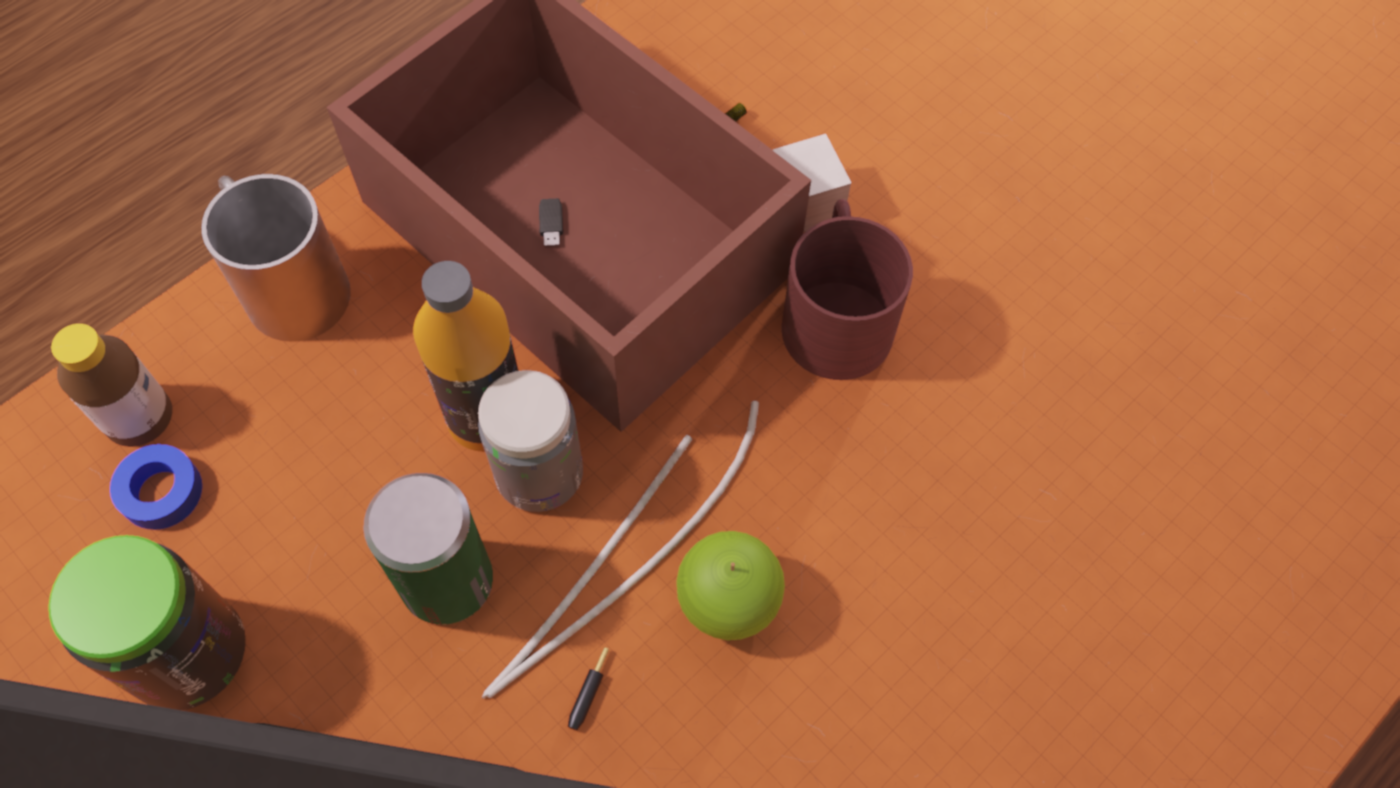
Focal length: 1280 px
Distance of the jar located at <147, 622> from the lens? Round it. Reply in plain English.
76 cm from the camera.
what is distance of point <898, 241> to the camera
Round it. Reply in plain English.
About 93 cm.
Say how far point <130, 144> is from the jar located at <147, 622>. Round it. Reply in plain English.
About 152 cm.
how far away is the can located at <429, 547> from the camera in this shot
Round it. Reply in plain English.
Roughly 79 cm.
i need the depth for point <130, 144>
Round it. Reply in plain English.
It's roughly 205 cm from the lens.
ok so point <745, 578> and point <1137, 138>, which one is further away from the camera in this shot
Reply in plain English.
That's point <1137, 138>.
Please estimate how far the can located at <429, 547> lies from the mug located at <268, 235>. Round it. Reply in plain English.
My estimate is 34 cm.
